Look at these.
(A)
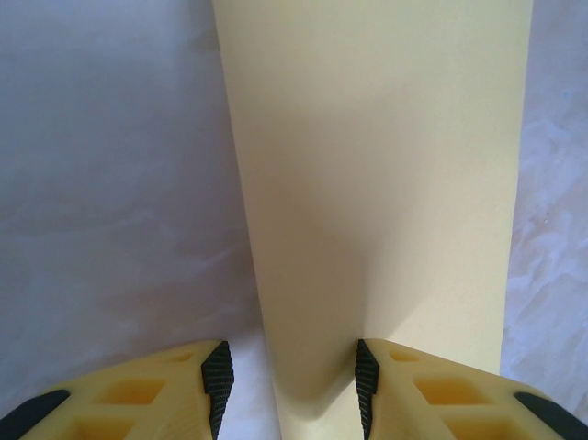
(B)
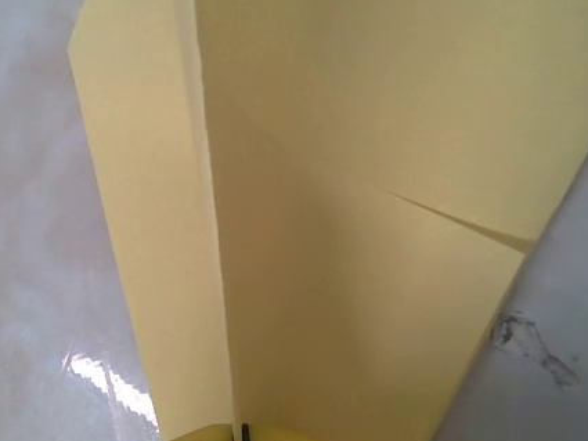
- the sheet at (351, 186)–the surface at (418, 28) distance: 2.8 cm
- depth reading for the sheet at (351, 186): 9.4 cm
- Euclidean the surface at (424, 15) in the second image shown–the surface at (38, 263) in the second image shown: 8.8 cm
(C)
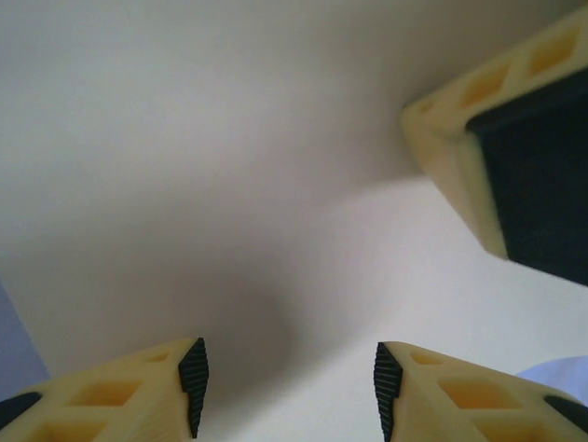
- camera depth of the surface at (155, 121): 9.1 cm
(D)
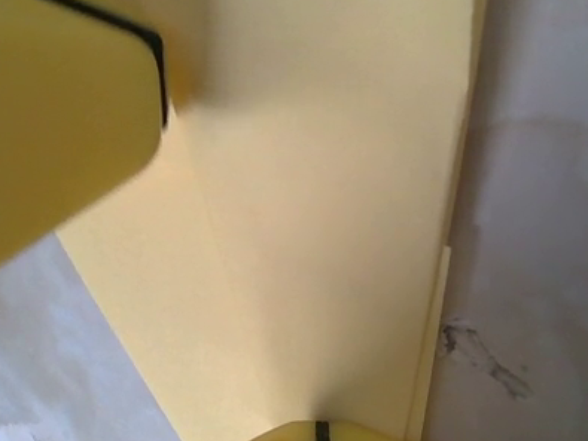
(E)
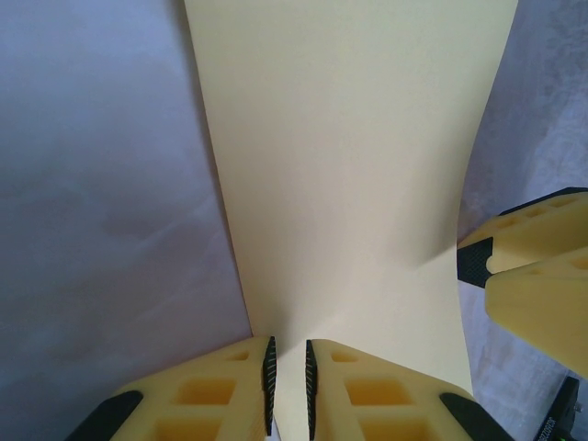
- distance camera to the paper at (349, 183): 10.6 cm
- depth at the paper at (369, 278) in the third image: 12.0 cm
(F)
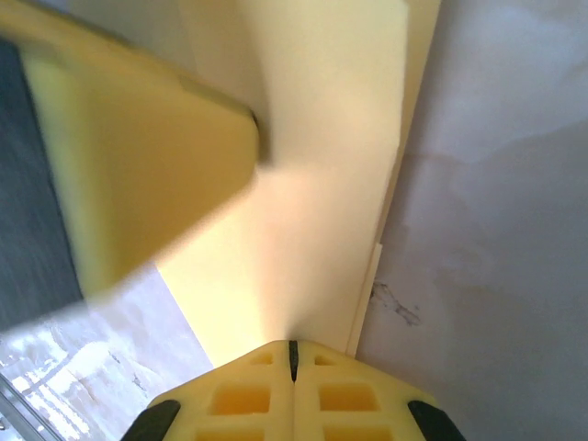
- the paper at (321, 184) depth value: 7.2 cm
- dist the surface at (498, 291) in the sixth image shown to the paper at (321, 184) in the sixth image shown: 3.7 cm
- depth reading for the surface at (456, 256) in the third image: 13.5 cm
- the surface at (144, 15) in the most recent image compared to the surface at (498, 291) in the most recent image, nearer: the surface at (498, 291) in the most recent image
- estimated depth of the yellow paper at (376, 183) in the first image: 9.6 cm
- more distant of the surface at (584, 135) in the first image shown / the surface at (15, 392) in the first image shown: the surface at (584, 135) in the first image shown
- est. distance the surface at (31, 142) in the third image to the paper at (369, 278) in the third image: 10.0 cm
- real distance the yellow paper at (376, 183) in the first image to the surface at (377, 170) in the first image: 0.4 cm
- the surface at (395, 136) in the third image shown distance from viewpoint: 11.9 cm
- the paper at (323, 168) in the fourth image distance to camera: 7.7 cm
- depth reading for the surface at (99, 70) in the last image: 4.3 cm
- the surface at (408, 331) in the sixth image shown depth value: 7.4 cm
